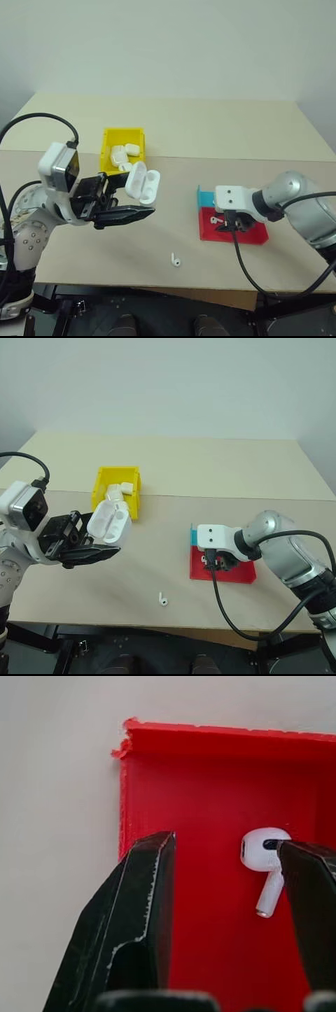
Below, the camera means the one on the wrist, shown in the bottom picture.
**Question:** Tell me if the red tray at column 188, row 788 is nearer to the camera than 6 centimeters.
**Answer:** no

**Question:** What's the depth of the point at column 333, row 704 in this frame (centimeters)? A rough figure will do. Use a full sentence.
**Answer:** From the viewpoint of this photo, the point at column 333, row 704 is 13 centimeters away.

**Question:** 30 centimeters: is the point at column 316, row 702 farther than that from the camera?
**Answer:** no

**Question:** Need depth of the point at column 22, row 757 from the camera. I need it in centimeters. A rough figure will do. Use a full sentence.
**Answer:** The point at column 22, row 757 lies at roughly 13 centimeters from the camera.

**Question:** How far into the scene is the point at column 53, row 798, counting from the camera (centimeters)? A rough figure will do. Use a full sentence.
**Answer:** The point at column 53, row 798 sits 13 centimeters from the camera.

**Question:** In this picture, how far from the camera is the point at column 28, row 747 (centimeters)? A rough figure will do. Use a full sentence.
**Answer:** The z-distance from the camera to the point at column 28, row 747 is 13 centimeters.

